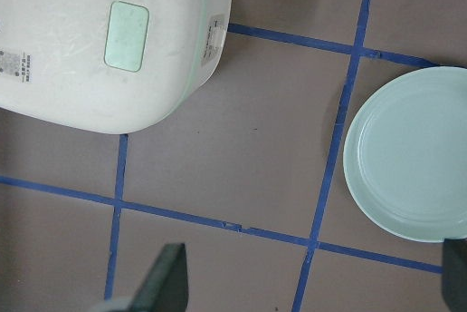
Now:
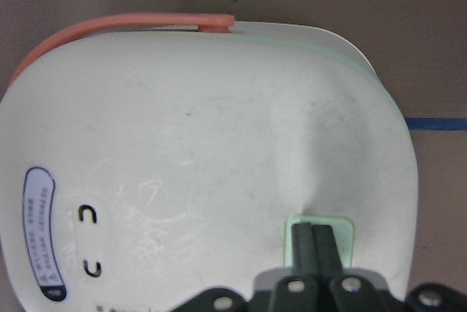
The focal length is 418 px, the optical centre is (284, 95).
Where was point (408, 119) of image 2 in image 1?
[254, 27]
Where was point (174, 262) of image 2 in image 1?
[43, 22]
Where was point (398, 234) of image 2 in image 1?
[175, 26]
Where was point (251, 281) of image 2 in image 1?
[86, 39]
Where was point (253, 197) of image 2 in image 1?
out of view
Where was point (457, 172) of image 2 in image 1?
[284, 74]
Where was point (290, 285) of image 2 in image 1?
on the gripper
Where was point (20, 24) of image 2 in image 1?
out of view
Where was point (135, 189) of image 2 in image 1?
out of view
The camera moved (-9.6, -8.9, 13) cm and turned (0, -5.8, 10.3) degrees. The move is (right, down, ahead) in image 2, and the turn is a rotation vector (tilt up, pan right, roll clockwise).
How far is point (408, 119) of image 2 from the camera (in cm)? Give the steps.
Match in image 1: (254, 27)
Lens distortion: small
Corrected for the turn = (254, 27) rotated by (0, 5.8, -10.3) degrees = (285, 30)
Disparity in x = 285 − 408 = -123 px
Pixels from centre = 285 − 284 = 1 px
Depth = (focal length × move right − pixels from centre × move ahead) / disparity = (418 × (-9.6) − 1 × 13) / (-123) = (-4012.8 − 13) / (-123) = -4025.8 / (-123) = 32.7 cm
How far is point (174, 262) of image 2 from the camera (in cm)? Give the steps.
Match in image 1: (43, 22)
Lens distortion: small
Corrected for the turn = (43, 22) rotated by (0, 5.8, -10.3) degrees = (88, 64)
Disparity in y = 64 − 262 = -198 px
Pixels from centre = 64 − 95 = -31 px
Depth = (focal length × move down − pixels from centre × move ahead) / disparity = (418 × (-8.9) − (-31) × 13) / (-198) = (-3720.2 − (-403)) / (-198) = -3317.2 / (-198) = 16.8 cm
